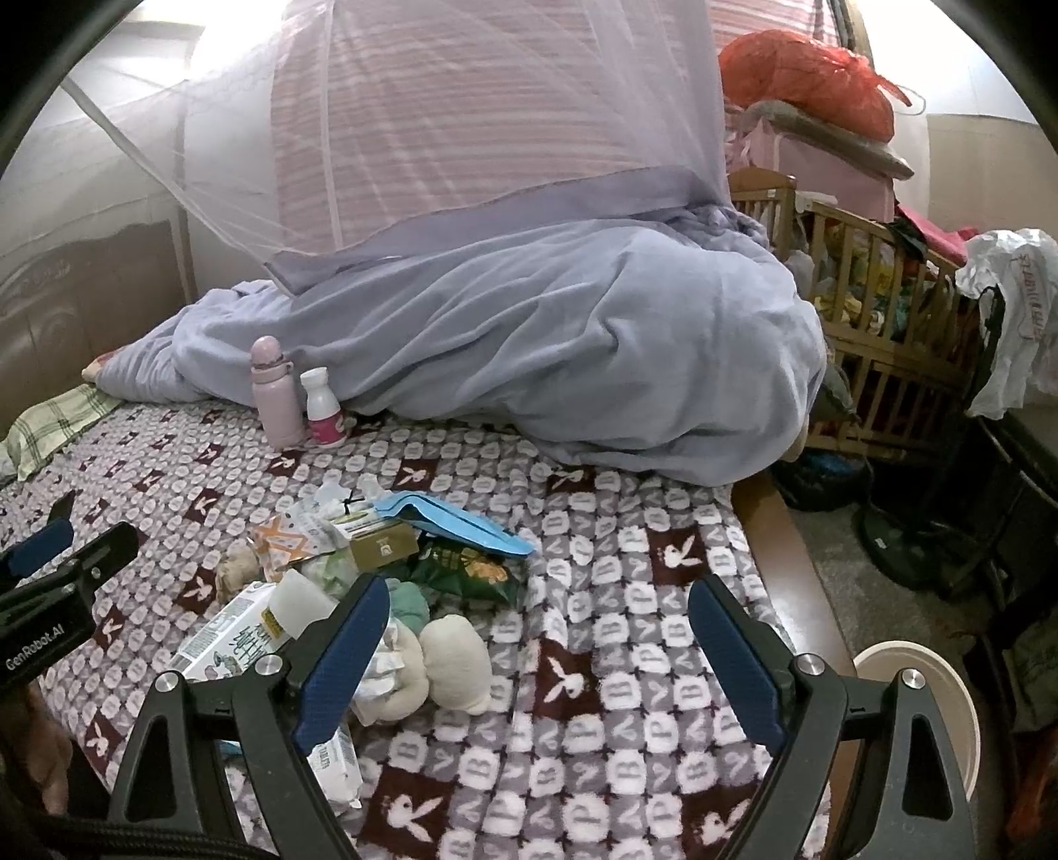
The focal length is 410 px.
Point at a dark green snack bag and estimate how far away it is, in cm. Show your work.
Location: (446, 565)
Edges: (418, 557), (523, 591)
Size in pixels = √((523 - 418)² + (591 - 557)²) = 110 px
Real size ≈ 8.6 cm
Distance from the camera = focal length · real size / size in pixels = 410 · 8.6 / 110 = 32.1 cm
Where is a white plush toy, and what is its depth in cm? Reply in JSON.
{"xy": [457, 661], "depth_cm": 22.7}
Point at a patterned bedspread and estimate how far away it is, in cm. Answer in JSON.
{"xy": [611, 745], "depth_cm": 19.3}
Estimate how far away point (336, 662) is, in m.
0.078
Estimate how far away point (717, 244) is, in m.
0.480
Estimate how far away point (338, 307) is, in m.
0.480
